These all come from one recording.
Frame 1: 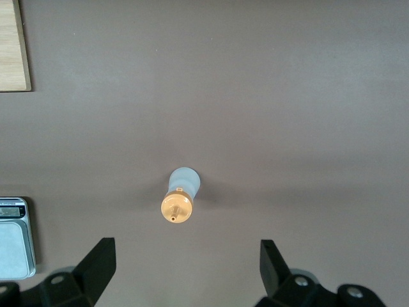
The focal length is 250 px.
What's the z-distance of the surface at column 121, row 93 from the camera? 53.7 centimetres
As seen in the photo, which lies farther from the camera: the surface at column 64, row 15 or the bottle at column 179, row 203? The surface at column 64, row 15
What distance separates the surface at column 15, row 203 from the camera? 56.8 centimetres
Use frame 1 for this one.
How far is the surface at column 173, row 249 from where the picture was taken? 60.5 centimetres
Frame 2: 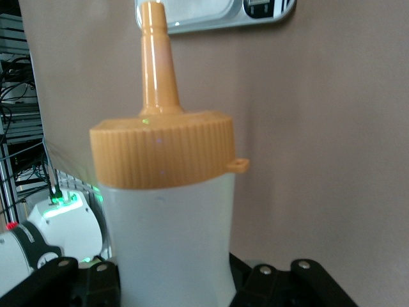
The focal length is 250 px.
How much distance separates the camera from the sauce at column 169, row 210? 10.3 centimetres
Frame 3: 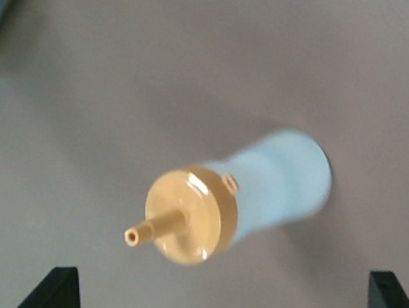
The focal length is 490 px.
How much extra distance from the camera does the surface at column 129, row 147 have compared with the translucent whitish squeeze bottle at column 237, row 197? 22.8 centimetres
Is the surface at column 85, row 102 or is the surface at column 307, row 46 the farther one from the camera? The surface at column 85, row 102
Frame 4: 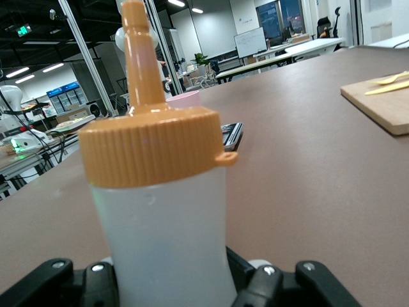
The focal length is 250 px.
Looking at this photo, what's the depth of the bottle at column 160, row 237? 9.0 centimetres
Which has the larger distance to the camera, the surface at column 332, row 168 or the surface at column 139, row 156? The surface at column 332, row 168
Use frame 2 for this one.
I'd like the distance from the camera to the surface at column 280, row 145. 27.6 centimetres
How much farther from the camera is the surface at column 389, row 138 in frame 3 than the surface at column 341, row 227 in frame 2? 10.5 centimetres
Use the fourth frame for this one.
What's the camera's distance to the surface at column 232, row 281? 10.4 centimetres
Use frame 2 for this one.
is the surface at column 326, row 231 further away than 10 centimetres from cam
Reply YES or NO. YES
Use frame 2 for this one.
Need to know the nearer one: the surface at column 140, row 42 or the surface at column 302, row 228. The surface at column 302, row 228
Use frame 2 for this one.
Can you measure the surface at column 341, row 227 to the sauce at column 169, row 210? 22.5 centimetres
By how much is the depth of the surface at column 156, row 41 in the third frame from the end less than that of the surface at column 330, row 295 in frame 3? 29.9 centimetres
